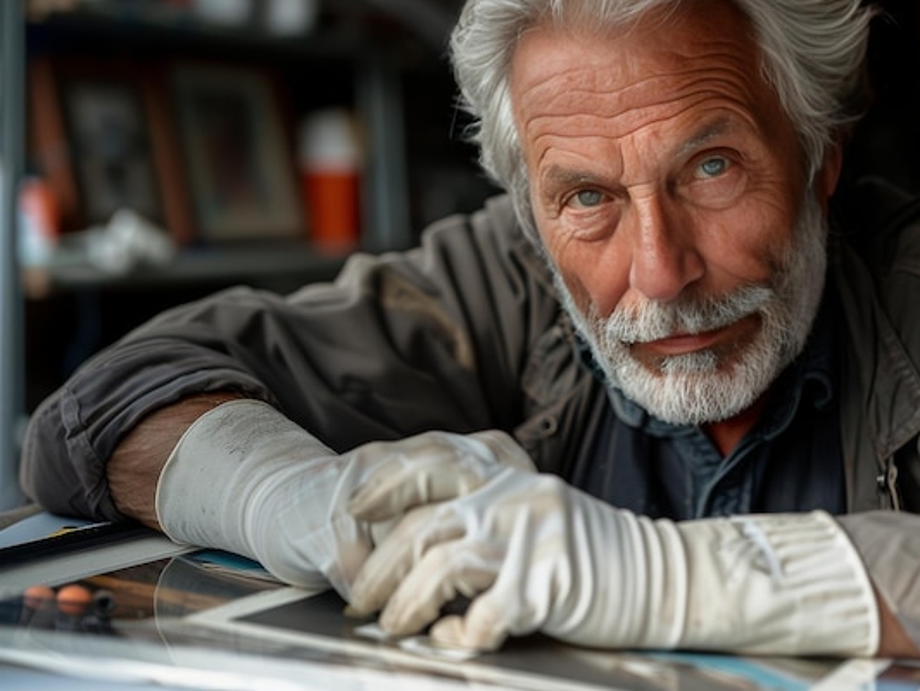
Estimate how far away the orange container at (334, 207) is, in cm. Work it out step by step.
Opposite edges: (331, 172), (331, 252)
True size ≈ 25.3 cm
Apparent size = 252 − 172 = 80 px
Focal length ≈ 1240 px
Depth = focal length × true size / apparent size = 1240 × 25.3 / 80 = 392.1 cm
